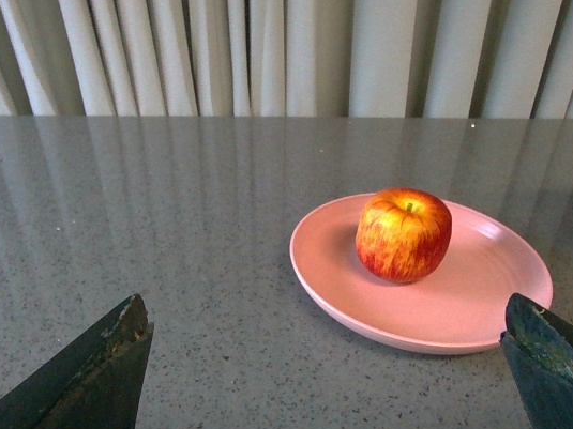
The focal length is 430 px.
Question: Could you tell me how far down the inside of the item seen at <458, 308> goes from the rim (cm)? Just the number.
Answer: 2.5

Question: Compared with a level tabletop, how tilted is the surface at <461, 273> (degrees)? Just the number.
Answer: 4

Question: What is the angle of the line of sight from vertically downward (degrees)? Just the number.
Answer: 60

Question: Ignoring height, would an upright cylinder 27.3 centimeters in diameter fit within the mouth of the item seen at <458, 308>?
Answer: No

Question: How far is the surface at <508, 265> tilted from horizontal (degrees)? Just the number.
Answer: 39

